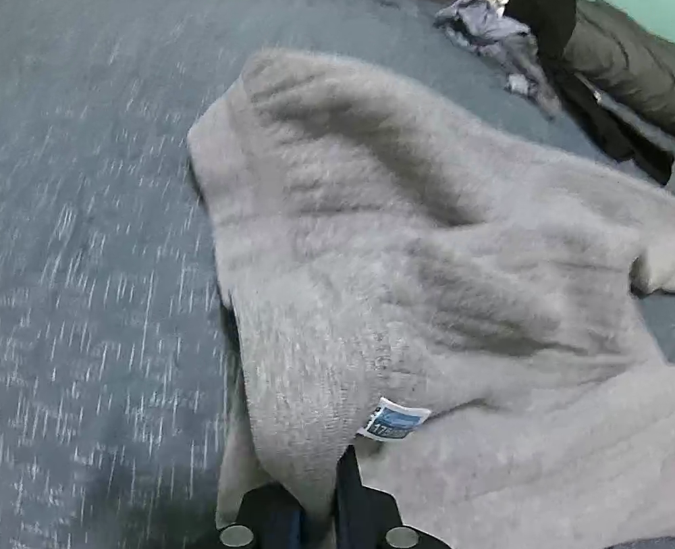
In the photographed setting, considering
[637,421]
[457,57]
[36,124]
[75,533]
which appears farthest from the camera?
[457,57]

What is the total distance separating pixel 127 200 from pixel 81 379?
0.339ft

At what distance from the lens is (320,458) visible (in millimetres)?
96

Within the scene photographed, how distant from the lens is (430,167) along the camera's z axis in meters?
0.198

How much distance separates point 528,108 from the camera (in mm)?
493

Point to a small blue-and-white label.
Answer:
(395, 419)

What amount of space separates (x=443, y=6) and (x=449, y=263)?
0.755 metres

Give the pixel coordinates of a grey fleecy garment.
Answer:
[416, 236]

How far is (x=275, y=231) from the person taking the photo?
0.614ft

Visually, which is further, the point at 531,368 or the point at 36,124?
the point at 36,124

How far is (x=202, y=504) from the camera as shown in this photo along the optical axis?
0.437 feet

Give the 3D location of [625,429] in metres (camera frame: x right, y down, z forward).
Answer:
(0.163, 0.078, 0.179)

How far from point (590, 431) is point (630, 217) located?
224 mm

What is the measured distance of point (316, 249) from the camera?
18.2 centimetres

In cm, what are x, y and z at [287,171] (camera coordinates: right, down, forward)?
(-2.3, -4.9, 19.3)

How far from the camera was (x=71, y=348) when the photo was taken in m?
0.148

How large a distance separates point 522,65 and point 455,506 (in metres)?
0.597

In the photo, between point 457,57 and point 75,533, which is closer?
point 75,533

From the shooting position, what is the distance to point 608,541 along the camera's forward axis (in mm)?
151
